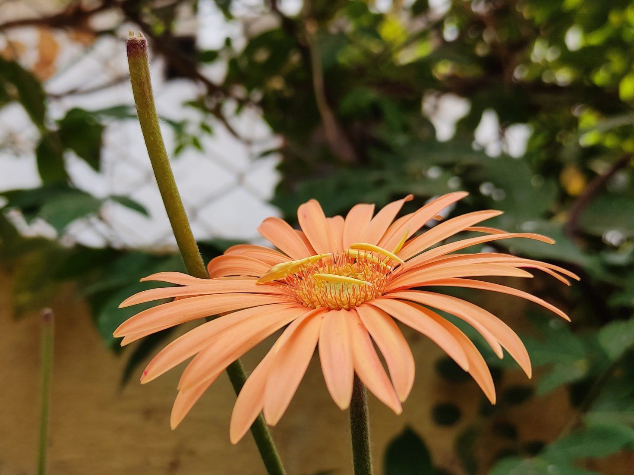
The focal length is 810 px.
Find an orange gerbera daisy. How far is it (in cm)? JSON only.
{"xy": [338, 307], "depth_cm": 14.4}
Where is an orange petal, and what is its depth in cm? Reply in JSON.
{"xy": [187, 313], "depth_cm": 13.6}
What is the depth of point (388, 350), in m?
0.12
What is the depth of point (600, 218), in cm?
31.9
